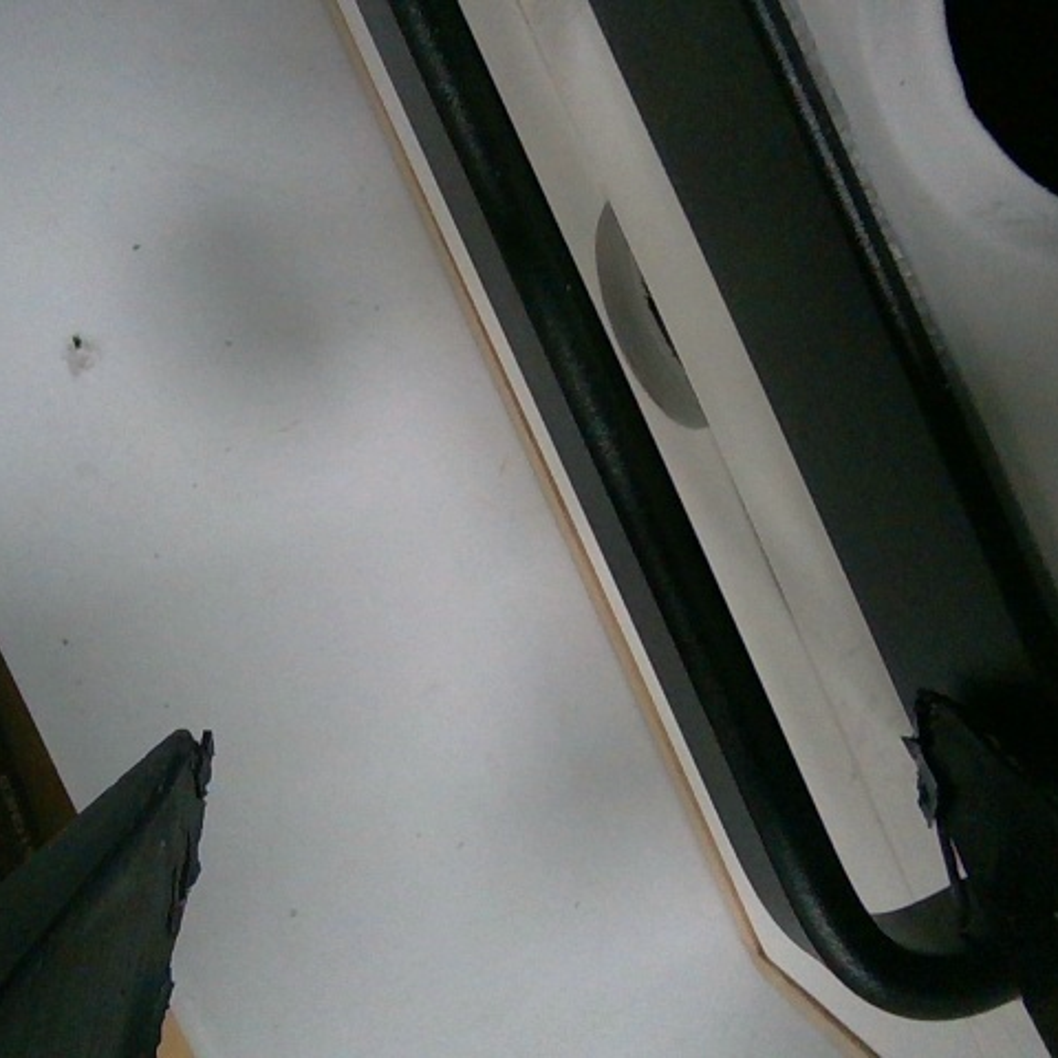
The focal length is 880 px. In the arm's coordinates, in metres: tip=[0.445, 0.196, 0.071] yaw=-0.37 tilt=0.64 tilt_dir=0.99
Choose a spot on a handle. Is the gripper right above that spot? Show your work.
Handle: pixel (664, 552)
Going straight down, the gripper lands at: (397, 668)
Offset right in the picture ≈ 0.012 m
Offset up in the picture ≈ 0.020 m
Picture right, in the arm's axes = (cos(yaw), sin(yaw)) = (cos(-0.37), sin(-0.37)) = (0.932, -0.362)
Picture up, in the arm's axes = (-sin(yaw), cos(yaw)) = (0.362, 0.932)
Move = offset right * picture right + offset up * picture up = 0.012 * (0.932, -0.362) + 0.020 * (0.362, 0.932) = (0.018, 0.014) m
Target = tip + move = (0.445, 0.196) + (0.018, 0.014) = (0.463, 0.210) m
Distance to move = sqrt(0.018^2 + 0.014^2) = 0.023 m
Lined up (within 0.02 m)? 0.023 >= 0.02, so no
